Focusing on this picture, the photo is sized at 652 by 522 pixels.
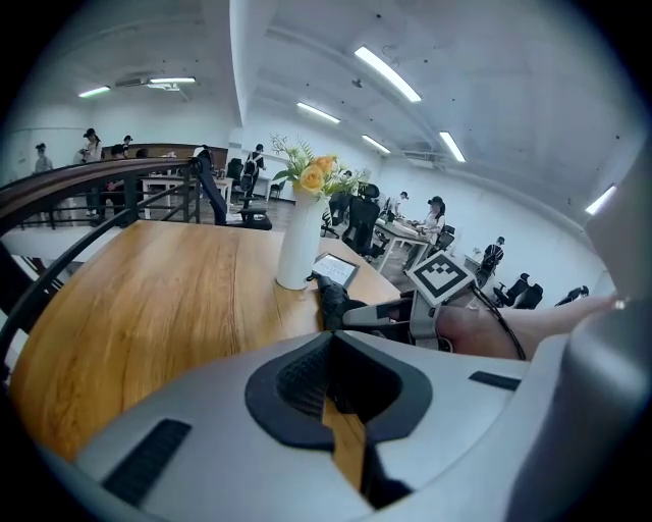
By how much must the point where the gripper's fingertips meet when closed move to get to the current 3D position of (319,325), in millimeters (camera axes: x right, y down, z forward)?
(-26, 90, 206)

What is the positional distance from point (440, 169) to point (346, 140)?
3421mm

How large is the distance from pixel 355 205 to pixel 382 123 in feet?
13.596

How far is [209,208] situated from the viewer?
9.050ft

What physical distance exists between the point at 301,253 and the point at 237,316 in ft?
0.640

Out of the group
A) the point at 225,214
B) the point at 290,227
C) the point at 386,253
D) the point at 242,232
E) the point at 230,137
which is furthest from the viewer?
the point at 230,137

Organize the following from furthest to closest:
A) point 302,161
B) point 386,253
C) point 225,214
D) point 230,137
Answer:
point 230,137 → point 386,253 → point 225,214 → point 302,161

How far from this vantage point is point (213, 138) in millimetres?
3267

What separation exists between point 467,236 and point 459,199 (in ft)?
3.806

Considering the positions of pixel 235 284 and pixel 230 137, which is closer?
pixel 235 284

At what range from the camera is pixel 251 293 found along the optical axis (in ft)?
1.095

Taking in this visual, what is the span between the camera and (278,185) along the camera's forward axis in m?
4.729

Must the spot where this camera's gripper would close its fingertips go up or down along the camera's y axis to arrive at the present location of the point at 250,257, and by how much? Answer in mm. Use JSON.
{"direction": "up", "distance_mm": 59}

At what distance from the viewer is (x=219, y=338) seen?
21.7 cm

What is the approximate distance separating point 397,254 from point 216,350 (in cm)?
412.5

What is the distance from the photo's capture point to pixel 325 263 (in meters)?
0.546

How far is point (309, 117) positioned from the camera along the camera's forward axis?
3940 millimetres

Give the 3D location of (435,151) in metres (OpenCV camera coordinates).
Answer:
(3.312, -3.317, 3.566)

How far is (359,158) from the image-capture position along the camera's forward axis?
17.699 ft

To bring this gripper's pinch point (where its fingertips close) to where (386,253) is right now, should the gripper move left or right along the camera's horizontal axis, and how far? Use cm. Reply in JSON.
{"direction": "right", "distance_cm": 73.8}

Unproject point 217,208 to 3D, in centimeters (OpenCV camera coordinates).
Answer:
(-109.4, -50.5, 129.9)

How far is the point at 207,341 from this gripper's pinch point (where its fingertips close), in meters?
0.248

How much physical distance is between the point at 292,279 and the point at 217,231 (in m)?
0.399

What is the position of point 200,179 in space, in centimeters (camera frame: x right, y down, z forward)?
(-114.0, -71.1, 105.3)

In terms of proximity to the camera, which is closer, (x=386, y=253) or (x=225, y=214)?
(x=225, y=214)

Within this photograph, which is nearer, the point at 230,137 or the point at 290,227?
the point at 290,227

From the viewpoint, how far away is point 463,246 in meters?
3.717
